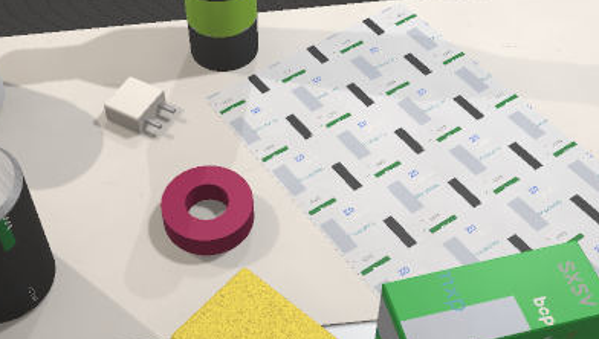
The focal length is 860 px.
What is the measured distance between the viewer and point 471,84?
2.378 ft

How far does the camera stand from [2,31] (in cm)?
188.3

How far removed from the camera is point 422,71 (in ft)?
2.41

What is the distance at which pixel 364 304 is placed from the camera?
1.953 feet

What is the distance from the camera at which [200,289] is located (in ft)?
1.97

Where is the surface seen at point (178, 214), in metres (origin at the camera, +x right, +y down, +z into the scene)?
(-0.087, 0.032, 0.616)

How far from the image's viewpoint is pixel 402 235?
2.067 feet

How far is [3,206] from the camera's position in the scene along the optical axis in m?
0.51

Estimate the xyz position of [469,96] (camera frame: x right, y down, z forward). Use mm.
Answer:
(138, -60, 716)

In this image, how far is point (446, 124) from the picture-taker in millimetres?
697

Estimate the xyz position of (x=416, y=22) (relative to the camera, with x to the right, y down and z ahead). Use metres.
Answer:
(0.104, -0.132, 0.773)

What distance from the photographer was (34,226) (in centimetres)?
54.9
